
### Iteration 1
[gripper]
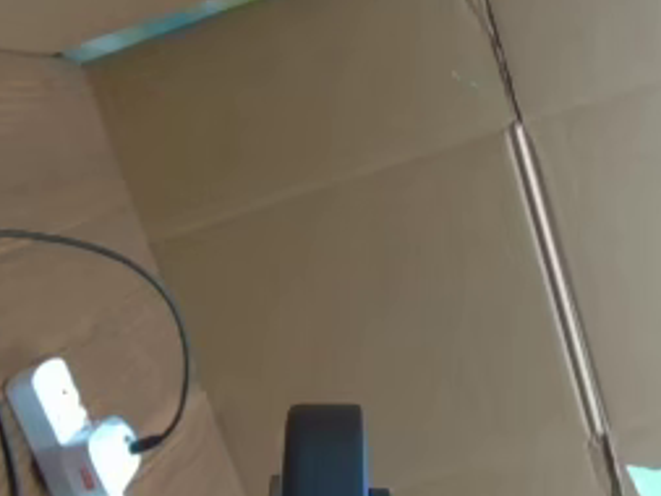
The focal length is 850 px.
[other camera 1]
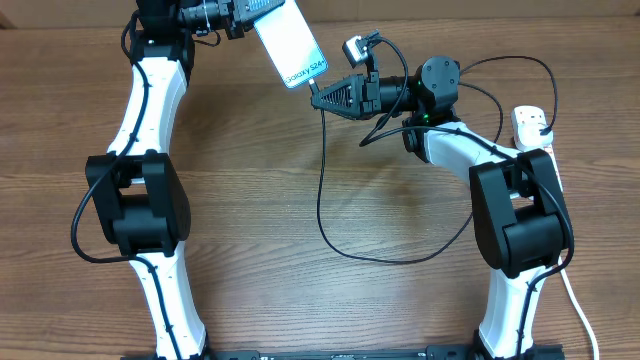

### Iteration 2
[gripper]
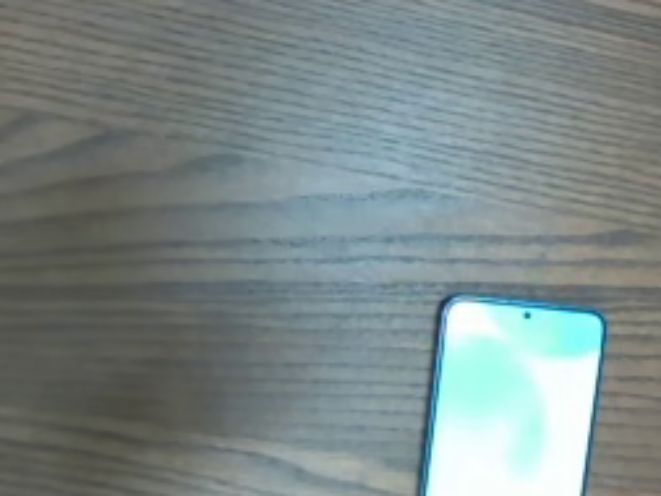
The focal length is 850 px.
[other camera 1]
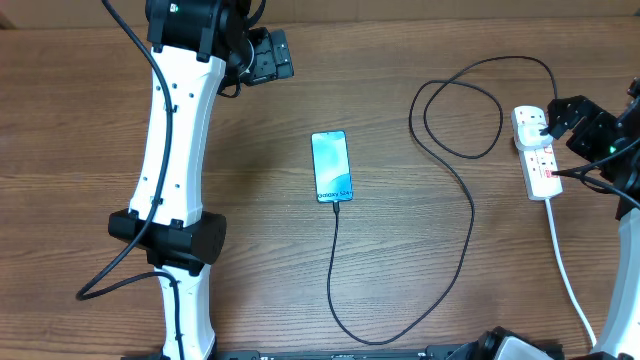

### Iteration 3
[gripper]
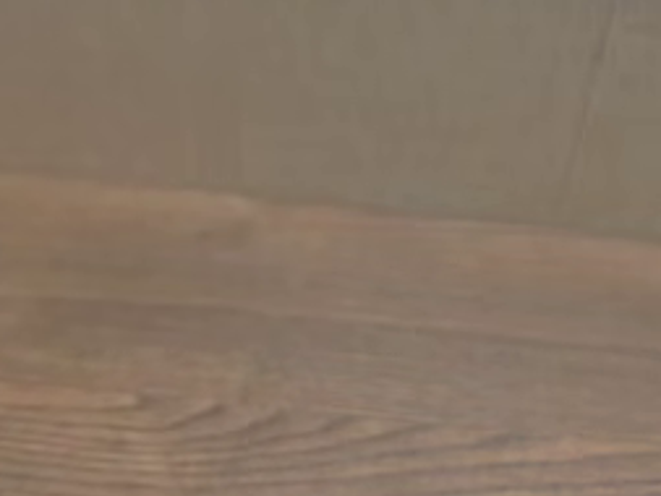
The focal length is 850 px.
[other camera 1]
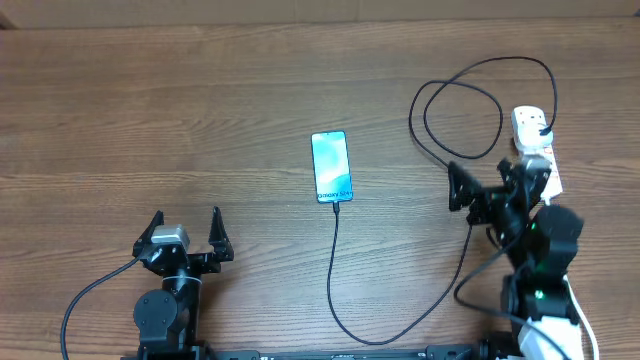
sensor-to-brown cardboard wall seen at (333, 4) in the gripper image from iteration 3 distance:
0.576 m
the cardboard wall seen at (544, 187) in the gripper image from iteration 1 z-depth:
0.949 m
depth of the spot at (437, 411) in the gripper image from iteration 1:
1.005 m
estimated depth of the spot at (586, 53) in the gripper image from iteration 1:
0.922 m
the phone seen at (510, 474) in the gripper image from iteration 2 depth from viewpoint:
0.371 m
